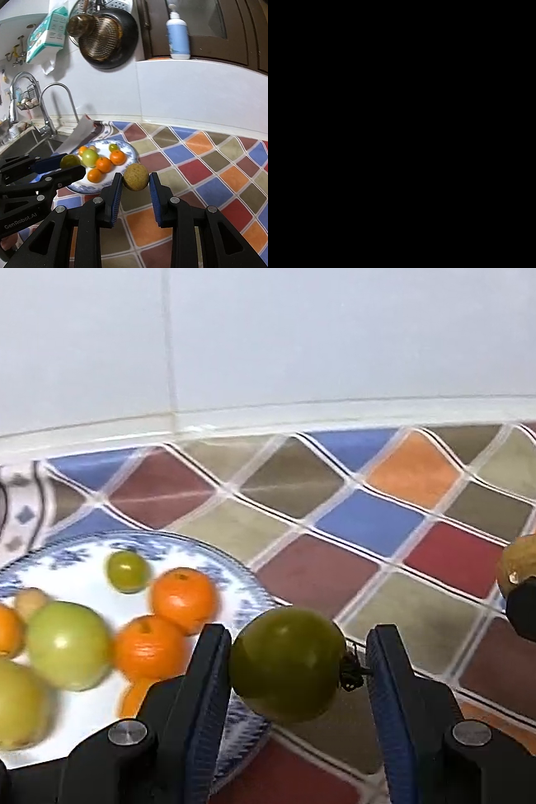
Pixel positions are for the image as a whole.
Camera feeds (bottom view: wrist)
**Question:** I'd like to know the width of the dark green round fruit near (288, 664).
**Answer:** approximately 2.8 centimetres

**Question:** Ranking the dark green round fruit near (288, 664) and the blue-patterned plate near (234, 581) by distance from the camera, which comes out farther?
**Answer:** the blue-patterned plate

